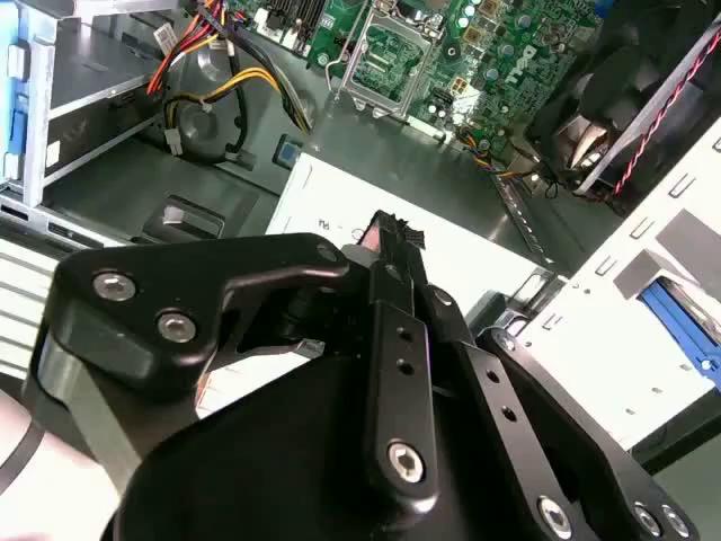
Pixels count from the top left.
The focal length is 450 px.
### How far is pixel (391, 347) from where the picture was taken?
About 0.086 meters

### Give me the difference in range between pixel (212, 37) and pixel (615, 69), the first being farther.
About 0.059 meters

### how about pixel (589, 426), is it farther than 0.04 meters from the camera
Yep

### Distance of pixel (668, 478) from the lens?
About 1.803 meters

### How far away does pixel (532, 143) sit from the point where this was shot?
About 0.261 meters

